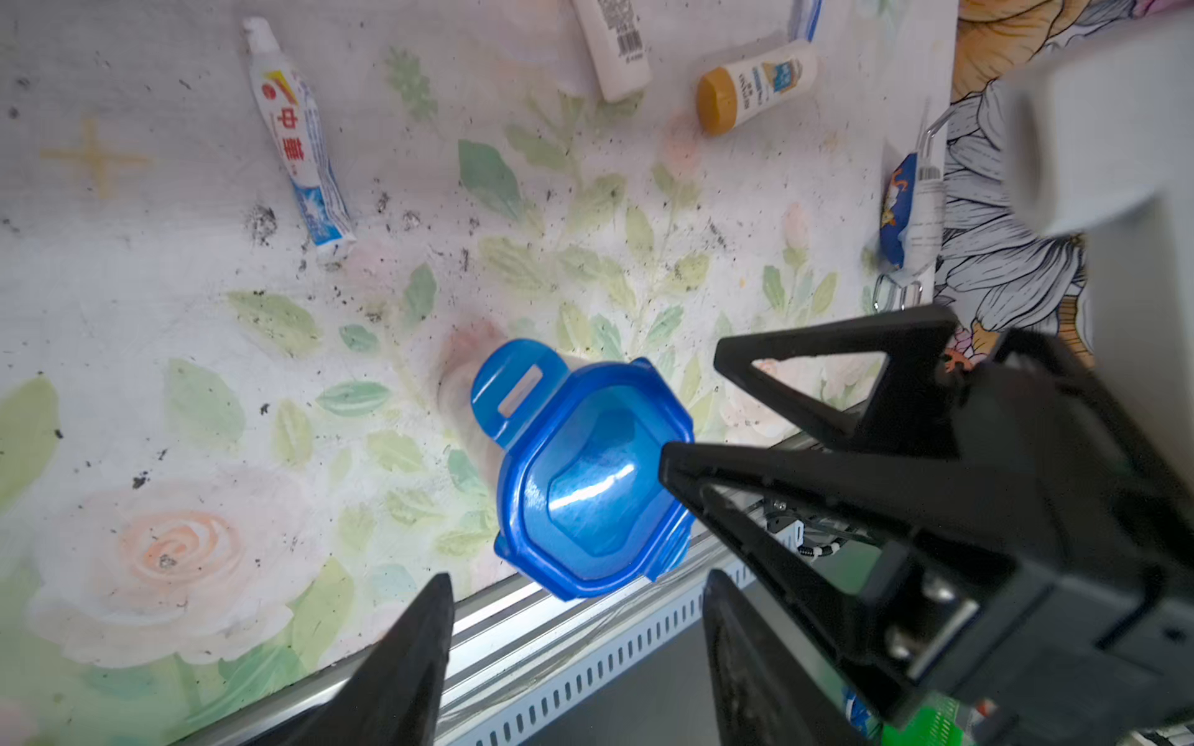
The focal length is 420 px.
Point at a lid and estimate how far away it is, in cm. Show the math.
Pixel: (594, 526)
Edges: (575, 371), (609, 591)
Apparent span = √((609 - 575)² + (591 - 371)²) = 223 px
Physical span ≈ 8.3 cm
Depth = focal length × physical span / apparent span = 420 × 8.3 / 223 = 15.6 cm
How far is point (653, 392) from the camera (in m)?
0.167
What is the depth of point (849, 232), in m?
0.464
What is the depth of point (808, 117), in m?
0.403
